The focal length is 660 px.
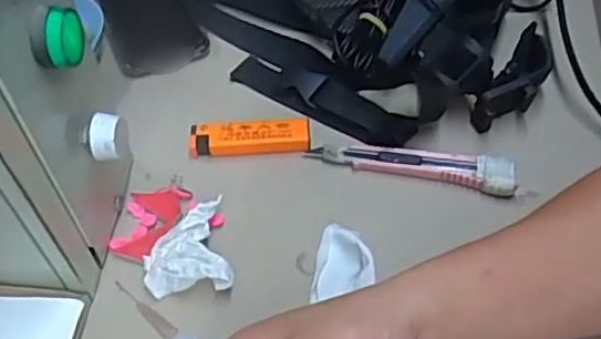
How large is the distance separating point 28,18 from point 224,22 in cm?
24.2

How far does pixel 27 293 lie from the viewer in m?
0.373

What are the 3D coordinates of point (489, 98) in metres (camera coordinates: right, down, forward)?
(0.125, -0.047, 0.431)

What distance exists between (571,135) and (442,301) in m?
0.217

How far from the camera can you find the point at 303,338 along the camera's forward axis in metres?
0.270

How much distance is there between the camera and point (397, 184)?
1.426ft

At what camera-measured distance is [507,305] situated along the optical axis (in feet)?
1.023

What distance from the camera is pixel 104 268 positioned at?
15.79 inches

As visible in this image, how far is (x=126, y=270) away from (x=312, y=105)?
0.556 ft

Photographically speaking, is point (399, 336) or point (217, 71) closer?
point (399, 336)

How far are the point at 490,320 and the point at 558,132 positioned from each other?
0.199 m

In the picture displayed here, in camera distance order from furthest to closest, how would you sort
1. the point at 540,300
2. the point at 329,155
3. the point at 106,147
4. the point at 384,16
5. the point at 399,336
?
the point at 384,16 > the point at 329,155 > the point at 106,147 > the point at 540,300 > the point at 399,336

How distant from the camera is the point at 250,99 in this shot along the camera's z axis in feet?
1.610

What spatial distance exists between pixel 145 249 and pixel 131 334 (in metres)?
0.052

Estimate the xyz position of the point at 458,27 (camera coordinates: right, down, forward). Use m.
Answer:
(0.113, -0.101, 0.469)

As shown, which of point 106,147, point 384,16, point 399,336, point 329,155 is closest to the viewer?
point 399,336

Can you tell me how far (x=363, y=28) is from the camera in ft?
1.626

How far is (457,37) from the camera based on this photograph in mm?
456

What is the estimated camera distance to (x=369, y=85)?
468 millimetres

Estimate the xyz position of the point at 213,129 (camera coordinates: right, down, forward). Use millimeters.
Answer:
(-59, -27, 448)

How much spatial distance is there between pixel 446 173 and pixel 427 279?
13.3 centimetres

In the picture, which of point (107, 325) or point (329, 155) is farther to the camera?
point (329, 155)

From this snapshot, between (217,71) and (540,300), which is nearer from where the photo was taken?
(540,300)
